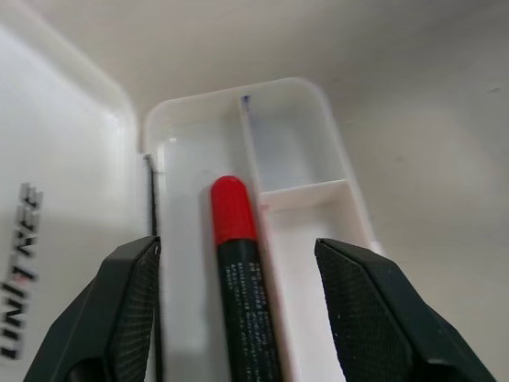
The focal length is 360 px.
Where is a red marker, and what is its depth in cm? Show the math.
Location: (241, 275)
Edge pixels: (224, 314), (269, 306)
Size in pixels = sqrt((269 - 224)^2 + (314 - 306)^2) = 46 px
Real size ≈ 1.7 cm
Distance = focal length * real size / size in pixels = 360 * 1.7 / 46 = 13.3 cm
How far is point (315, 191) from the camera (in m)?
0.149
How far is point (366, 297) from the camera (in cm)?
7.2
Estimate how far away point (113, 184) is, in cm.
15.0
